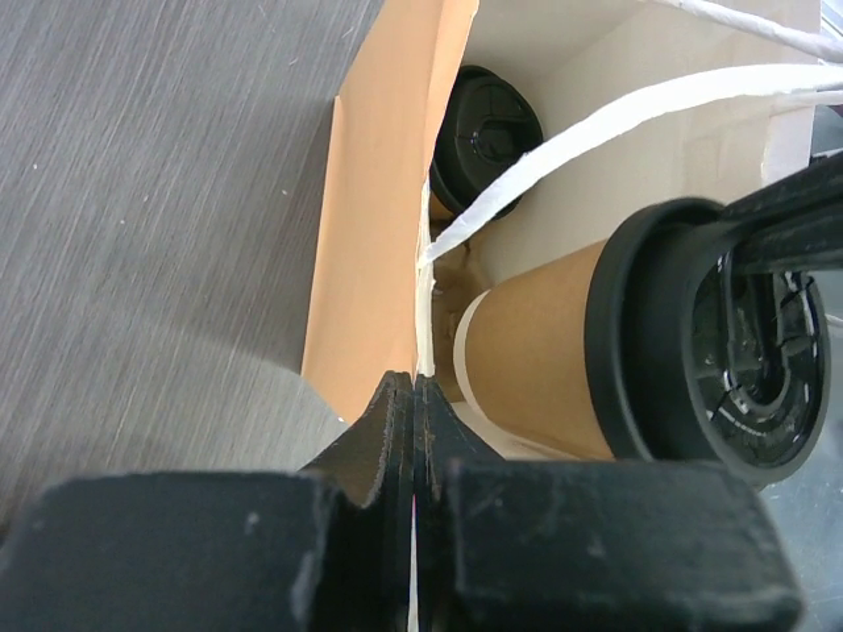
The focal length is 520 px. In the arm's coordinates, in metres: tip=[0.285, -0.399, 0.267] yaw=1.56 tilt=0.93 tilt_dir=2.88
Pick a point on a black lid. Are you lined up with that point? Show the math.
Black lid: pixel (490, 128)
Where the gripper would land if it went straight down: (316, 349)
Gap right in the picture: about 0.088 m
Gap up in the picture: about 0.128 m
Picture right, in the arm's axes = (cos(yaw), sin(yaw)) = (cos(1.56), sin(1.56)) = (0.011, 1.000)
Picture up, in the arm's axes = (-sin(yaw), cos(yaw)) = (-1.000, 0.011)
Move = gap right * picture right + gap up * picture up = 0.088 * (0.011, 1.000) + 0.128 * (-1.000, 0.011) = (-0.127, 0.089) m
Target = tip + move = (0.285, -0.399) + (-0.127, 0.089) = (0.158, -0.310) m
Distance to move = sqrt((-0.127)^2 + 0.089^2) = 0.155 m
Lined up (within 0.02 m)? 0.155 >= 0.02, so no
